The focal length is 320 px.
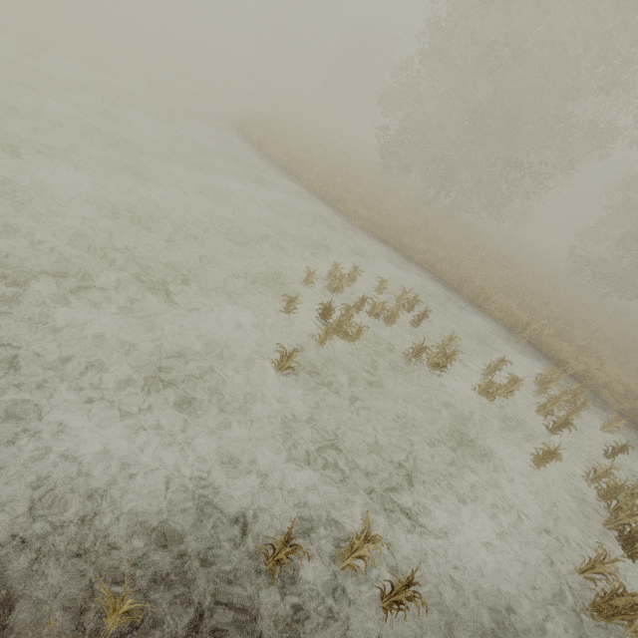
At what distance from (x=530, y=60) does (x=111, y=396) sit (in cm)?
2652

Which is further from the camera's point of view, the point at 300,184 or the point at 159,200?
the point at 300,184

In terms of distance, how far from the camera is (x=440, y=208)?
1017 inches

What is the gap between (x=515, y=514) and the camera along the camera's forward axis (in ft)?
17.6

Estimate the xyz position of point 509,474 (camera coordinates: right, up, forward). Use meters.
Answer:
(3.67, -2.98, 6.14)

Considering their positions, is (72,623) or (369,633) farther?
(369,633)

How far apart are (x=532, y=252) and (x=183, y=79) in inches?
1348

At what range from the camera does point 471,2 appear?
49.6 feet

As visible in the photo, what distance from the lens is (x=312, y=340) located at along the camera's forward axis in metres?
6.38

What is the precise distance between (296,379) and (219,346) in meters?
1.45

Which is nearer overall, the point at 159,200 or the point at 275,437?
the point at 275,437

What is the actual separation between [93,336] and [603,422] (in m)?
13.1

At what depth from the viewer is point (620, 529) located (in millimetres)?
5816

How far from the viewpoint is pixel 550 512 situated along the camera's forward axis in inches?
228

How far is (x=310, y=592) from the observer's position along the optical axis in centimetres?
326

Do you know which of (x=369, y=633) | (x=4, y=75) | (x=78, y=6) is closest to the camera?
(x=369, y=633)

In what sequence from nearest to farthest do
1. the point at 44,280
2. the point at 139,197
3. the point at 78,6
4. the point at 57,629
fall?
1. the point at 57,629
2. the point at 44,280
3. the point at 139,197
4. the point at 78,6

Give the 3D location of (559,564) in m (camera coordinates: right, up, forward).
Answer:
(3.72, -3.80, 4.93)

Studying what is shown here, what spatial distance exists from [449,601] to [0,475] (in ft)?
16.2

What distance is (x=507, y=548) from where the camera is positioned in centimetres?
475

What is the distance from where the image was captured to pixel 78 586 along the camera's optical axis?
2596 mm

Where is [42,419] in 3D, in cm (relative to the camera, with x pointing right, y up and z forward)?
(-299, -108, 345)
